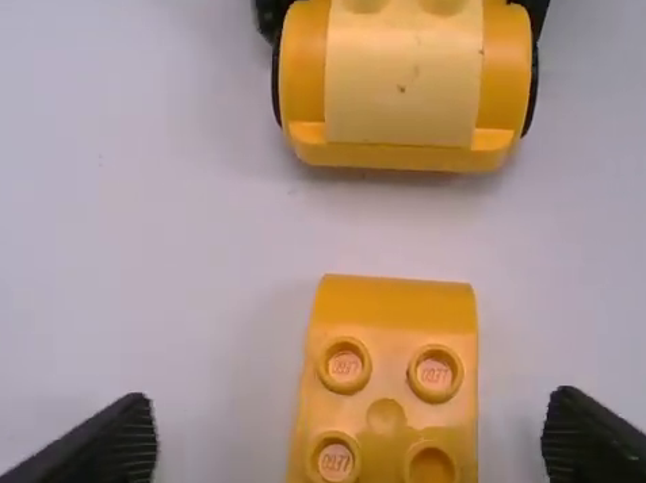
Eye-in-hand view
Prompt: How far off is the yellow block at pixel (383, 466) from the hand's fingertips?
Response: Estimated at 0.5 inches.

